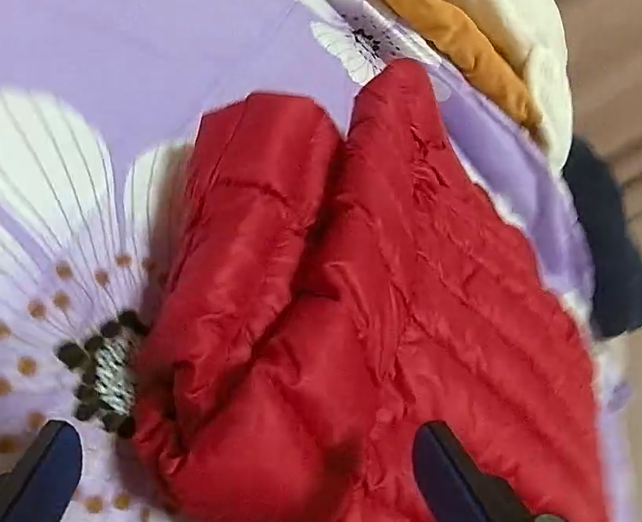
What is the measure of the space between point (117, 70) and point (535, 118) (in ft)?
2.11

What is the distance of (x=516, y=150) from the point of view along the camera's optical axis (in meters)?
0.69

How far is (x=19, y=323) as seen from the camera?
0.484ft

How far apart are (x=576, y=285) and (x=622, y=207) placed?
0.21m

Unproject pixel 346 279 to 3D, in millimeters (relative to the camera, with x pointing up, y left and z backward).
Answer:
(-6, -9, -164)

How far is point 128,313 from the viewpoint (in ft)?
0.60

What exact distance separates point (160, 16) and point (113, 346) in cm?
24.4

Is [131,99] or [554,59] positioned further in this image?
[554,59]

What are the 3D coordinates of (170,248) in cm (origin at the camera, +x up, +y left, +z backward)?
(0.6, 7.0, -21.6)

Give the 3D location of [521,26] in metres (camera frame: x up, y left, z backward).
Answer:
(0.361, -0.317, -0.634)

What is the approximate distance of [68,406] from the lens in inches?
5.80

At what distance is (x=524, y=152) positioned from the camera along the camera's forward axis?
27.35 inches

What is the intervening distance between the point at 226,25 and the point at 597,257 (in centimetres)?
74.8

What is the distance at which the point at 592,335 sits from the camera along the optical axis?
815 millimetres

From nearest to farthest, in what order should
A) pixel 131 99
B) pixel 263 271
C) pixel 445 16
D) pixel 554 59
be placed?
pixel 263 271 < pixel 131 99 < pixel 445 16 < pixel 554 59

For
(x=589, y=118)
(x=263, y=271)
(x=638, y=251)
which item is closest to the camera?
(x=263, y=271)

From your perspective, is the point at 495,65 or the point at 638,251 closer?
the point at 495,65

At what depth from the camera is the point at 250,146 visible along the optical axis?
0.19 meters

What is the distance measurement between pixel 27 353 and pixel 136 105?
154 mm

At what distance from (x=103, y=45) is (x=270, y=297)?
19.7 cm

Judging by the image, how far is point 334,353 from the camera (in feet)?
0.48

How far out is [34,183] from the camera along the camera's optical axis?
176mm
